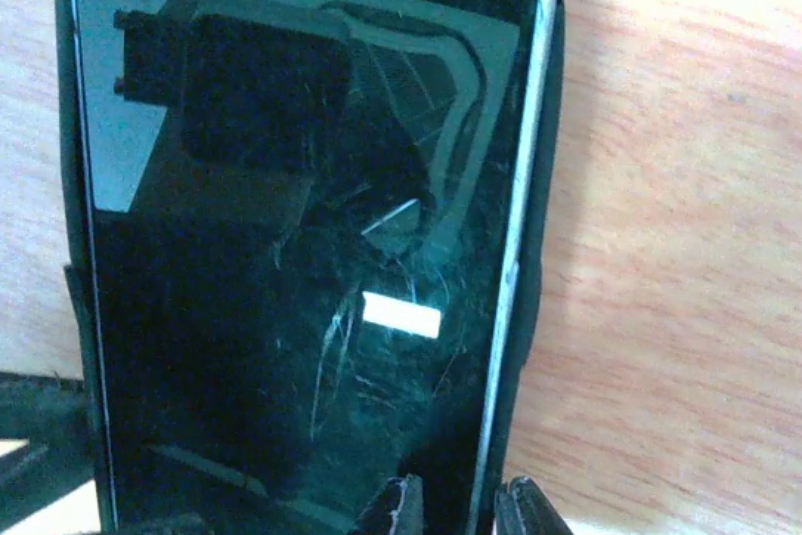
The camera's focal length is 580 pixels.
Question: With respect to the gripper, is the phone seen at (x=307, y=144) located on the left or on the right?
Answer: left

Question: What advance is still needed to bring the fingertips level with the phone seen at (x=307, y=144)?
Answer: 13 millimeters

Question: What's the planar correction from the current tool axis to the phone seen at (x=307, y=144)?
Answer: 22 millimeters left; 56 millimeters up

